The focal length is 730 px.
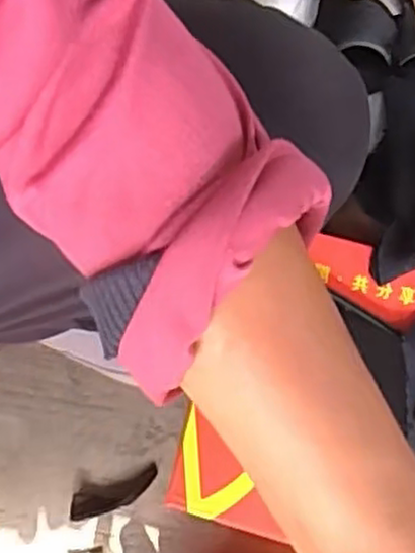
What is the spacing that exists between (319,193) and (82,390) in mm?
475

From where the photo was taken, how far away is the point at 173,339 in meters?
0.233

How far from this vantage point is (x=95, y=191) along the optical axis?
9.21 inches

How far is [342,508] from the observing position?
0.231 meters

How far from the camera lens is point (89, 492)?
66.1cm

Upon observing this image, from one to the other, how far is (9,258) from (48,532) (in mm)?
402

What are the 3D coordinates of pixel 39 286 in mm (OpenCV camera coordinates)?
(-74, 2, 337)

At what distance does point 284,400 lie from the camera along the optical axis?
232 millimetres

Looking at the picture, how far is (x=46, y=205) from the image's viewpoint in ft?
0.815

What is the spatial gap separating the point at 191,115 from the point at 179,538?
0.502 m

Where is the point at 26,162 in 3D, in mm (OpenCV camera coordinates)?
(-59, -38, 238)

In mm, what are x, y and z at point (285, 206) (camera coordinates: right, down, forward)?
(25, -23, 227)

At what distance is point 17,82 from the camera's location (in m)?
0.212

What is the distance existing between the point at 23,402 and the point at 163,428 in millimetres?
124

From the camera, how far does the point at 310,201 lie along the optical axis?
236 millimetres

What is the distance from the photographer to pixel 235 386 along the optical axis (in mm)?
239
